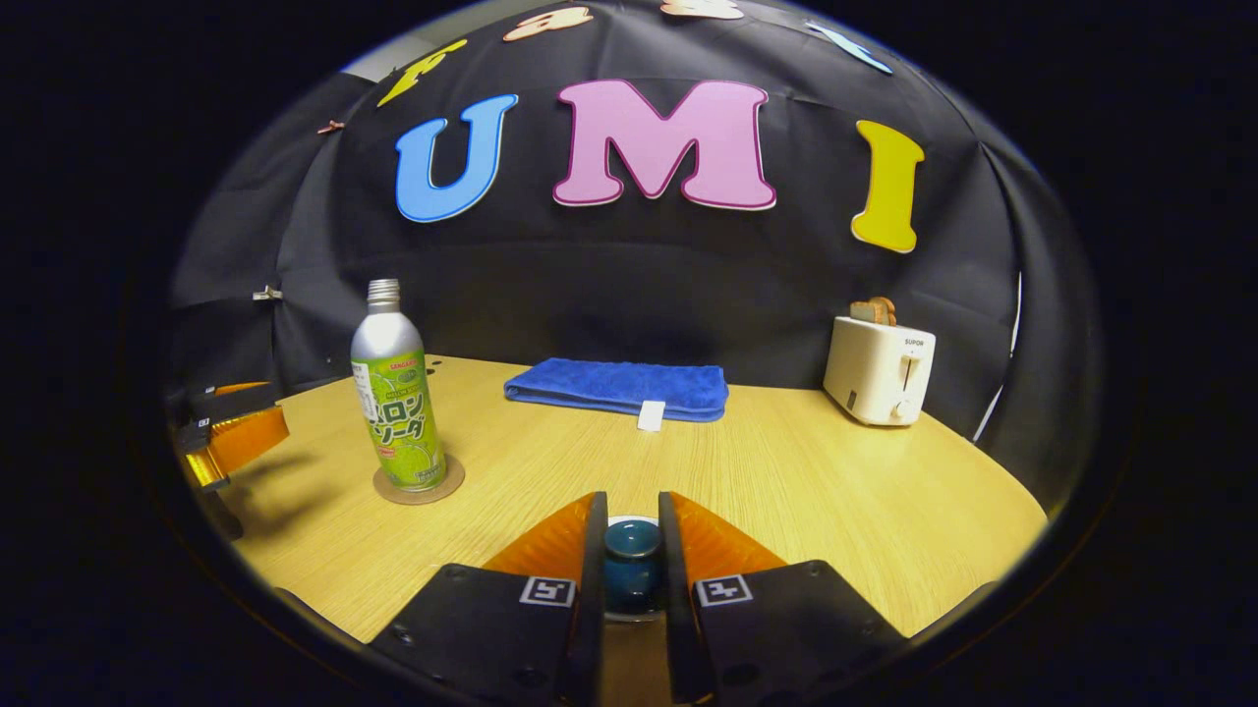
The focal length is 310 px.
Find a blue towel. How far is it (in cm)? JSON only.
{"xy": [574, 384], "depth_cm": 52.9}
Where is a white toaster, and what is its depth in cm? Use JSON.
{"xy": [880, 354], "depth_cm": 35.8}
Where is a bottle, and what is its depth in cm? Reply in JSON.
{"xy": [386, 347], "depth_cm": 17.9}
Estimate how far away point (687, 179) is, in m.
0.444
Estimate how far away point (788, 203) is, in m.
0.427
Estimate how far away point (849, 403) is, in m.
0.426
